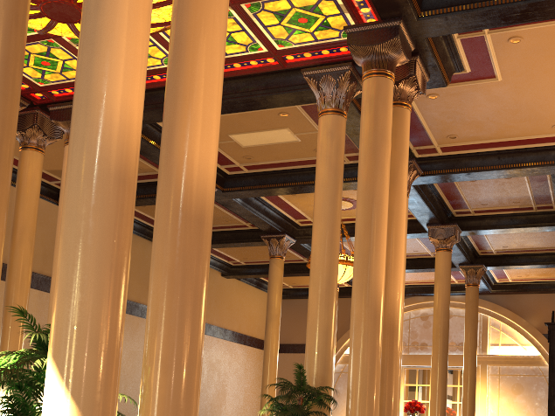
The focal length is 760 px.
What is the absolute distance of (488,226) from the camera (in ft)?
54.7

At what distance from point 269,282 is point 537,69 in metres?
9.06

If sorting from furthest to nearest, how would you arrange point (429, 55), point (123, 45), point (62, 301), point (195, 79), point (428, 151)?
point (428, 151), point (429, 55), point (195, 79), point (123, 45), point (62, 301)

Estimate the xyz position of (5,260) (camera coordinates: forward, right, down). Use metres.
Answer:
(15.06, -5.30, 1.03)

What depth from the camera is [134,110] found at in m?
3.97

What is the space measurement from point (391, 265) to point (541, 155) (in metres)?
5.14

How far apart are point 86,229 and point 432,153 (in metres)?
10.3

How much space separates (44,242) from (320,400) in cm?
966

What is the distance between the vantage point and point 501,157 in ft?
42.8

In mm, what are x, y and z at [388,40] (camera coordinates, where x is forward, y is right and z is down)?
(8680, 1195, -1800)

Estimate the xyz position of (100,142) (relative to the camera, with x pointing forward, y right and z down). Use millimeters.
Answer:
(3831, -862, -308)

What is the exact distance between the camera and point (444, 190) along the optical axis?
15.2 meters

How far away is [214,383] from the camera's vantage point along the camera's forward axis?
886 inches

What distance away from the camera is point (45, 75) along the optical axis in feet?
36.9

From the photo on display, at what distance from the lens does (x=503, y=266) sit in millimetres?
20111

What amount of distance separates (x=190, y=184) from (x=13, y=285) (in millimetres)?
7409

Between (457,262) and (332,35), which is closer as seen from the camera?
(332,35)

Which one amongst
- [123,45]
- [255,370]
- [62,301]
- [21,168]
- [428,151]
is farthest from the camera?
[255,370]

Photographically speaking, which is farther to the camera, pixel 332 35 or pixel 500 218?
pixel 500 218

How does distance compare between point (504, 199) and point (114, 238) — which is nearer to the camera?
point (114, 238)

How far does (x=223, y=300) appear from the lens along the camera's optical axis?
23366 millimetres

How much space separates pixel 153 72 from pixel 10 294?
3736mm

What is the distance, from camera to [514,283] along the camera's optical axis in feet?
76.7
